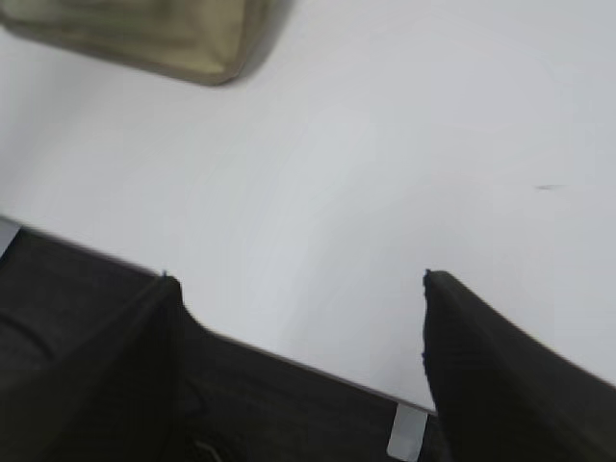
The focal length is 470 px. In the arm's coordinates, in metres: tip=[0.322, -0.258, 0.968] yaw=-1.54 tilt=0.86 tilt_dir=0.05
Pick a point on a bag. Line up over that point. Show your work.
Bag: at (174, 39)
Where the gripper would land: (308, 415)
Offset right in the image ≈ -0.098 m
Offset up in the image ≈ 0.252 m
Image right, in the arm's axes = (cos(yaw), sin(yaw)) = (cos(-1.54), sin(-1.54)) = (0.031, -1.000)
Image up, in the arm's axes = (-sin(yaw), cos(yaw)) = (1.000, 0.031)
Move = offset right × image right + offset up × image up = -0.098 × (0.031, -1.000) + 0.252 × (1.000, 0.031) = (0.249, 0.106) m
Goal = tip + move = (0.322, -0.258) + (0.249, 0.106) = (0.571, -0.152) m
Length of the move = √(0.249² + 0.106²) = 0.271 m
Already lined up (within 0.02 m)? 0.271 ≥ 0.02, so no
